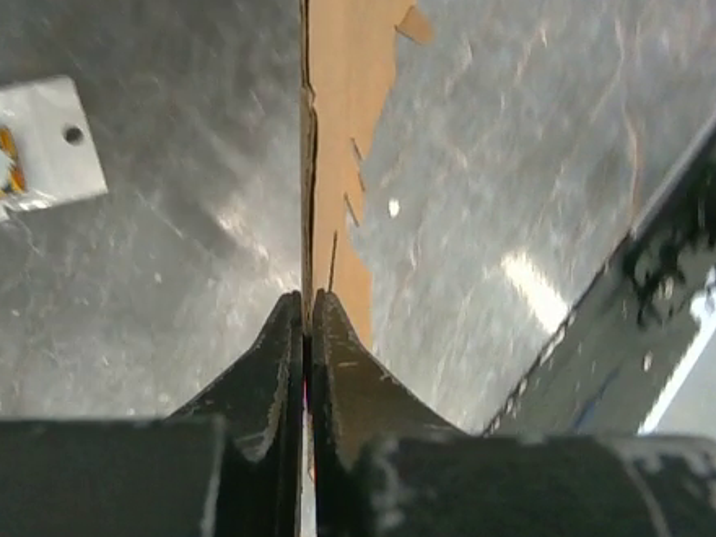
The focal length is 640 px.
### Let me know the depth of point x=715, y=49. (Unit: millimeters) Answer in a sentence.
The camera is separated from point x=715, y=49 by 498 millimetres.

### Which lies at a shorter distance from the camera: point x=132, y=396 or point x=560, y=357? Answer in a sentence.
Between point x=132, y=396 and point x=560, y=357, the one that comes first in depth is point x=132, y=396.

### dist point x=74, y=142 to point x=116, y=379 in millimeters? Answer in a sentence.
Going straight from point x=74, y=142 to point x=116, y=379 covers 110 millimetres.

